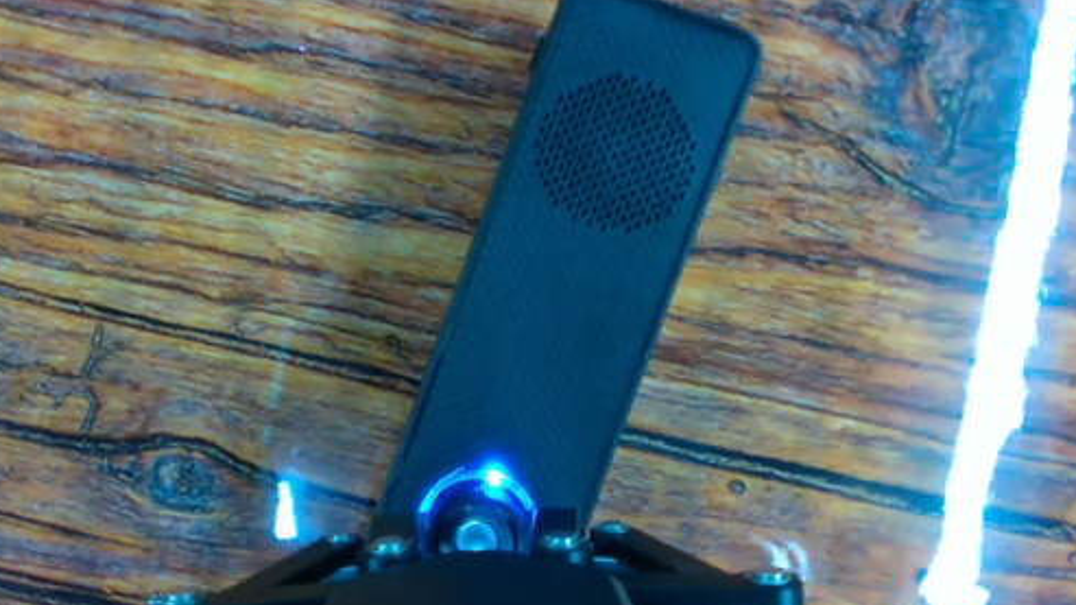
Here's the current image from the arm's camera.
Operator: The length of the long matte-black bar speaker at 644,66 is what (centimeters)?
Robot: Approx. 14.0 centimetres.
Operator: For my lab report, what is the width of the long matte-black bar speaker at 644,66 (centimeters)?
Robot: Approx. 5.9 centimetres.
Operator: what depth is the long matte-black bar speaker at 644,66 at
In centimeters, please.
Robot: Approx. 27.7 centimetres.
